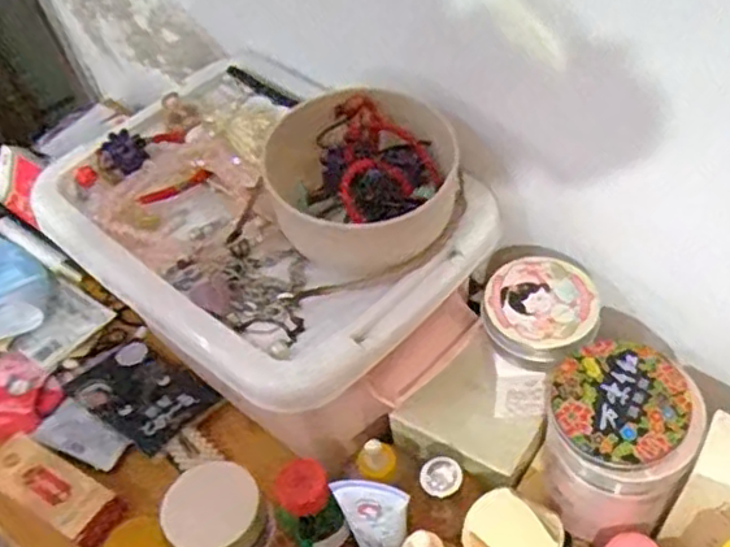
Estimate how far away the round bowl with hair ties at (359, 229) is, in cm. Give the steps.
Opposite edges: (263, 181), (460, 181)
True size ≈ 11.8 cm
Apparent size = 460 - 263 = 197 px
Focal length ≈ 770 px
Depth = focal length * true size / apparent size = 770 * 11.8 / 197 = 46.1 cm
